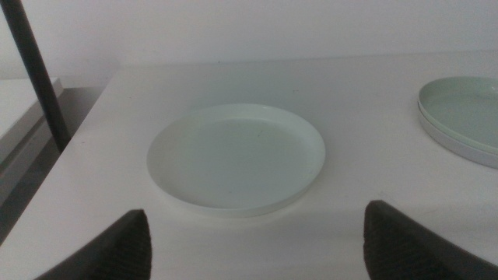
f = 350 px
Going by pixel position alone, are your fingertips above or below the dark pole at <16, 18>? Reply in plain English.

The fingertips appear below the dark pole at <16, 18> in the photo.

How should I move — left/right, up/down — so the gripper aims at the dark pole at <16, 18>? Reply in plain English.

Correction is 9.3 inches to the left and 2.4 inches up.

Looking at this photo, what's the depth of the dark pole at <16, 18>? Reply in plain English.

Estimated at 13.8 inches.

